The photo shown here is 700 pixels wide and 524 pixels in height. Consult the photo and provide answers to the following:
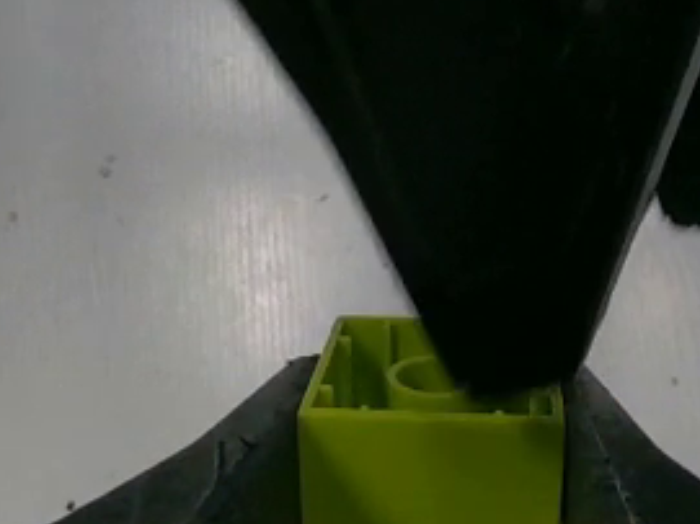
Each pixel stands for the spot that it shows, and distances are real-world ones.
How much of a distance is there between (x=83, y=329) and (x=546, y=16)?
0.332m

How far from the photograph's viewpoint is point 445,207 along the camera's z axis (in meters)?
0.086

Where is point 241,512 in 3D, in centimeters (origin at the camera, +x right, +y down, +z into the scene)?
(-1.0, 2.3, 9.6)

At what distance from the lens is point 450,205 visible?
86 mm

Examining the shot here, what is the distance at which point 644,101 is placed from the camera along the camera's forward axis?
2.97 inches

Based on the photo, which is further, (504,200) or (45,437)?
(45,437)

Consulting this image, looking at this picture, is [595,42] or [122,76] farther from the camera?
[122,76]

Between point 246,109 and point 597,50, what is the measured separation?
12.57 inches

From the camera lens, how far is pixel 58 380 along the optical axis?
0.385 meters

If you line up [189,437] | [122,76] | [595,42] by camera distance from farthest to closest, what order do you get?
[122,76] > [189,437] > [595,42]

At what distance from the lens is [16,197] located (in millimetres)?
398

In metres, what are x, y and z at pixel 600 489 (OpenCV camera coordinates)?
(0.024, 0.021, 0.094)

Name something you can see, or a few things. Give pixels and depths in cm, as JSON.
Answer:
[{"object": "lime brick", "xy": [430, 481], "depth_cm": 12.1}]

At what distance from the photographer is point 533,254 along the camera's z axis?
8.5 cm

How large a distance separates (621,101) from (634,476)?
0.128 ft

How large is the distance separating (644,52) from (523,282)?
23 mm

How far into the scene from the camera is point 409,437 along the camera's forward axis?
0.119 meters

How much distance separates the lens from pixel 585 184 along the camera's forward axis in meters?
0.080
